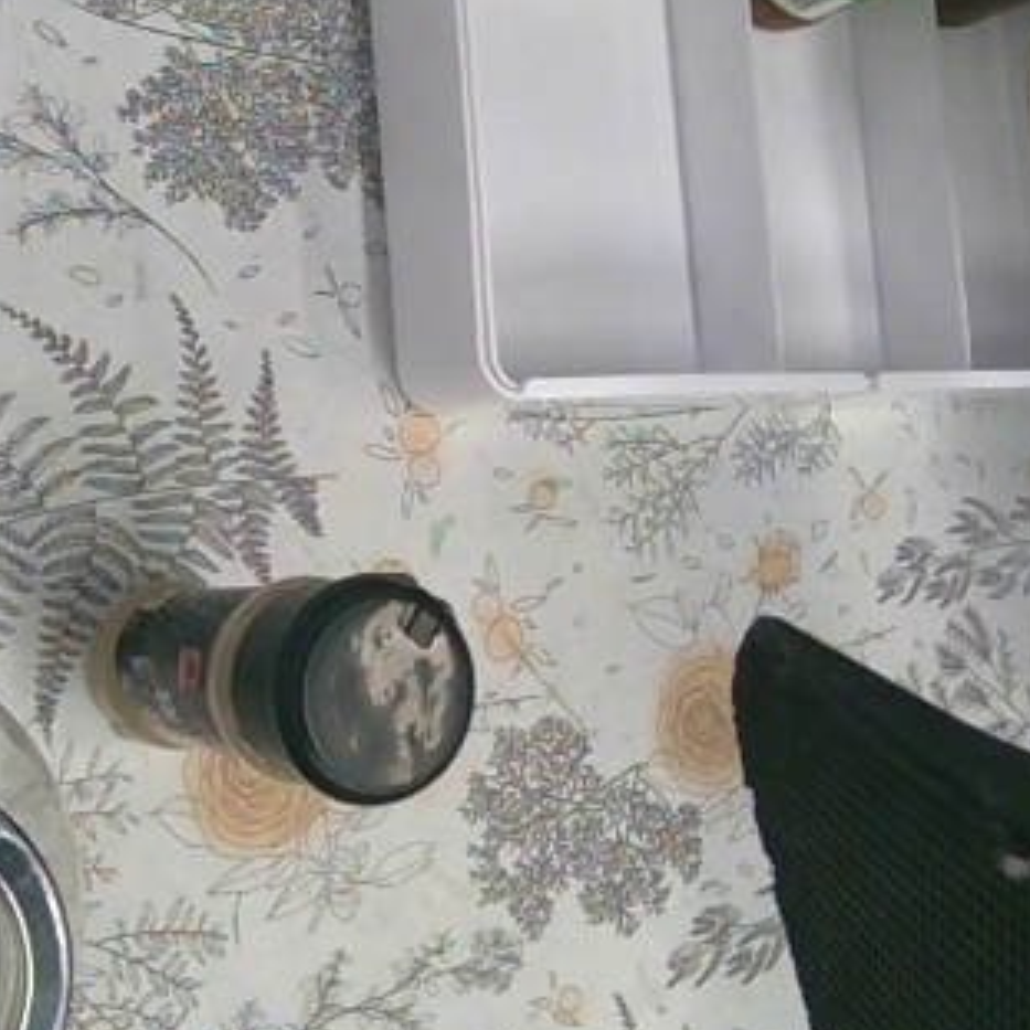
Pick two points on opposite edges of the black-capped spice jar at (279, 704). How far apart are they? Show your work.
Actual span ≈ 3.5 cm
Opposite edges: (279, 584), (279, 776)
Span in pixels = 776 - 584 = 192 px
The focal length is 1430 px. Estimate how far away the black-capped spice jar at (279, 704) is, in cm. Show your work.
Distance from the camera = focal length * actual span / span in pixels = 1430 * 3.5 / 192 = 26.1 cm
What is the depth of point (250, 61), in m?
0.369
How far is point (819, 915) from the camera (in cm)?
12.3
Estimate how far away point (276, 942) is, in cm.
35.3
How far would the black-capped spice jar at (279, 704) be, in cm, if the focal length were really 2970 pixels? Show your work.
Distance from the camera = focal length * actual span / span in pixels = 2970 * 3.5 / 192 = 54.1 cm
